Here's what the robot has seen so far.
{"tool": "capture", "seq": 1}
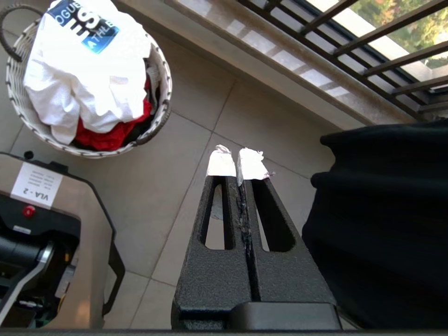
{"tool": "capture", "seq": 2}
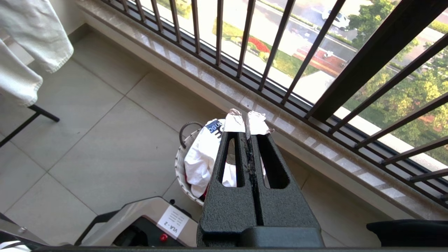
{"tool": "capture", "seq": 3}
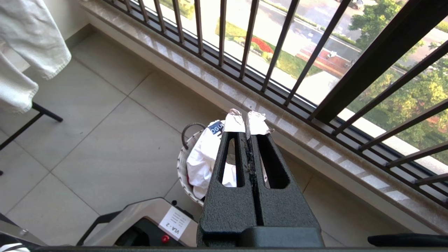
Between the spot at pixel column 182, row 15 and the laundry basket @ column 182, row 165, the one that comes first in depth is the laundry basket @ column 182, row 165.
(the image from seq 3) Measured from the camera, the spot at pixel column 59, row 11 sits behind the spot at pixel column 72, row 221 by 181 mm.
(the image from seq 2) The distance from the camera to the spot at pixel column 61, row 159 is 1218 mm.
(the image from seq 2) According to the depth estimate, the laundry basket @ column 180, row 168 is 940 mm from the camera.
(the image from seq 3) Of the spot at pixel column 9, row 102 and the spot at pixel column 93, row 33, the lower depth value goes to the spot at pixel column 9, row 102.
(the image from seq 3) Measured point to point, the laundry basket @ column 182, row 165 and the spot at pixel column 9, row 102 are 684 mm apart.
